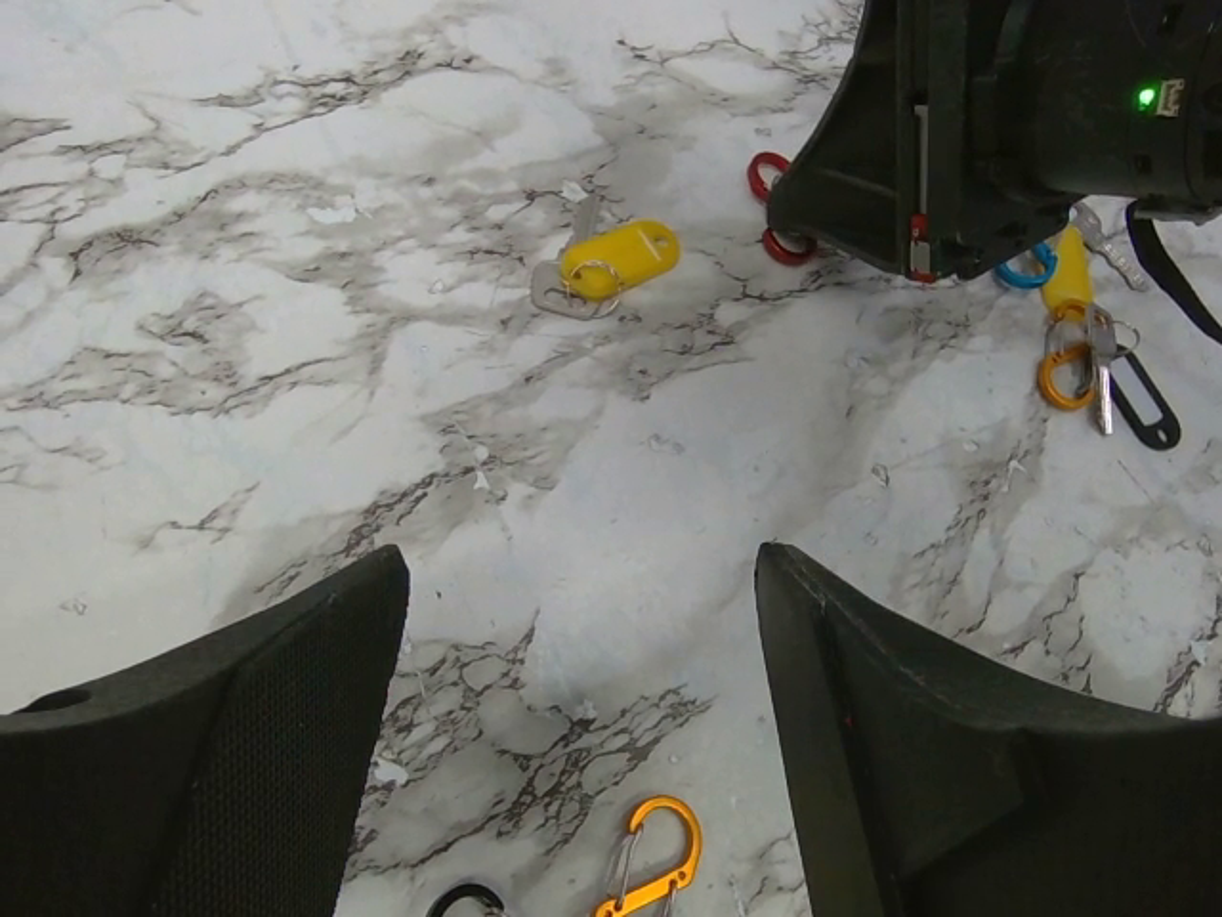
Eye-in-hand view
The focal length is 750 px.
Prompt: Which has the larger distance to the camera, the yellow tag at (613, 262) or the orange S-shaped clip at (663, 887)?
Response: yellow tag

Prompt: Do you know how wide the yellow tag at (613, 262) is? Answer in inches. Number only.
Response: 0.9

